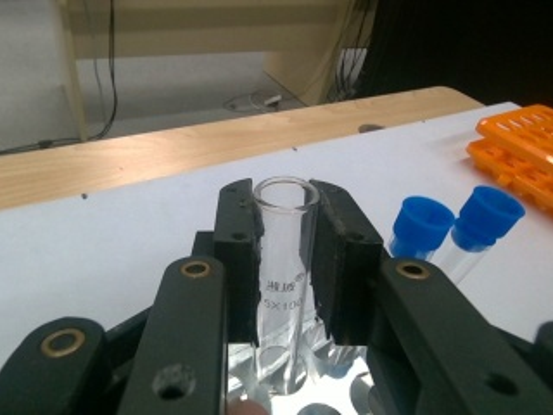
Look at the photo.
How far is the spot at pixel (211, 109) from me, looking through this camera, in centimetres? 184.6
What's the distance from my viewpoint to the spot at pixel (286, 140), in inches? 16.8
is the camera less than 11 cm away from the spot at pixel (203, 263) yep
